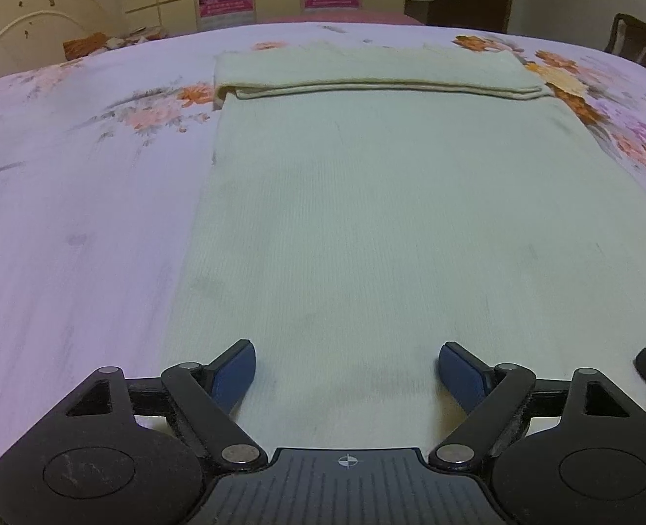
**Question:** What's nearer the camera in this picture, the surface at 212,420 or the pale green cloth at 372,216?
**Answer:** surface at 212,420

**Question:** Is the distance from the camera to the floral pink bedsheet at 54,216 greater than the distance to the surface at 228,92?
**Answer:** no

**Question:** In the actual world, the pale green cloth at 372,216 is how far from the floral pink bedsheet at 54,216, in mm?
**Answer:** 253

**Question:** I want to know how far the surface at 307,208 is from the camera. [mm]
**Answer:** 226

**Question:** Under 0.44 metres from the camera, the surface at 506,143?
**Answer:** yes

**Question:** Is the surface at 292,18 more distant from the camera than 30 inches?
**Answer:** yes

